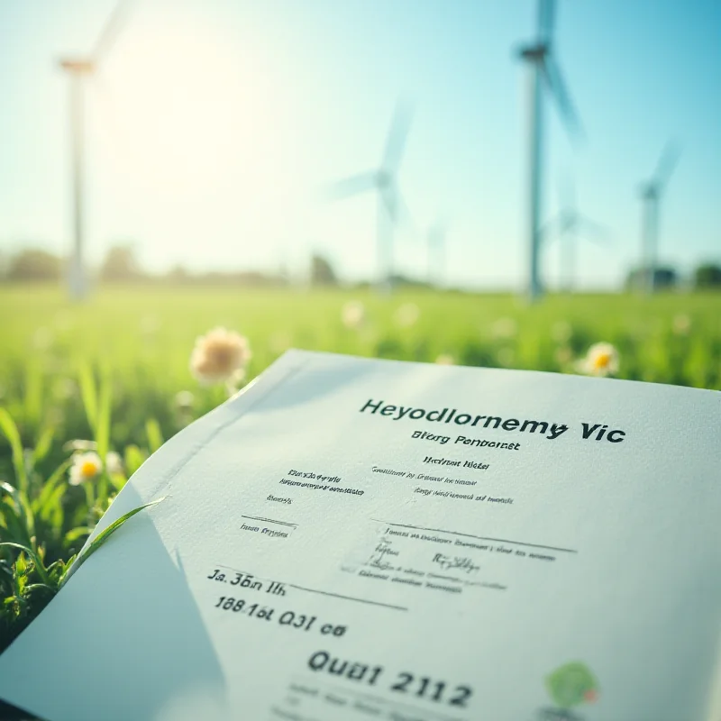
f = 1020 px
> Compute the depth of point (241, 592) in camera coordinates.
About 31.3 centimetres.
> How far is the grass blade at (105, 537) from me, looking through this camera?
About 33.8 centimetres.
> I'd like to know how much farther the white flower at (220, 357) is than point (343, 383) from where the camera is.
About 14.0 centimetres.
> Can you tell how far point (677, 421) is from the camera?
About 33.7 centimetres.
